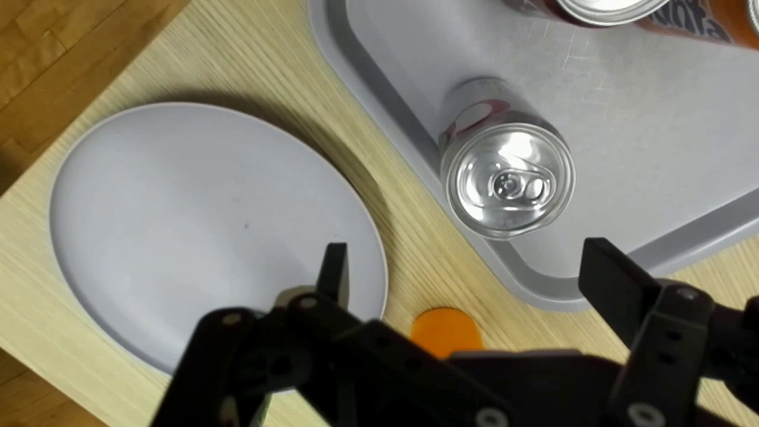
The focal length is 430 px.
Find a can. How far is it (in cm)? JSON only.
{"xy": [507, 163], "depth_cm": 18.2}
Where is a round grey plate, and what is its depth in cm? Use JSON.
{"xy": [201, 206], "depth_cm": 32.5}
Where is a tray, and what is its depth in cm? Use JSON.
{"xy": [644, 93], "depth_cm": 26.3}
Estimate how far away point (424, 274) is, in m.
0.339
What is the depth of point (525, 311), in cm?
34.6
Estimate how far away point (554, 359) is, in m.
0.091
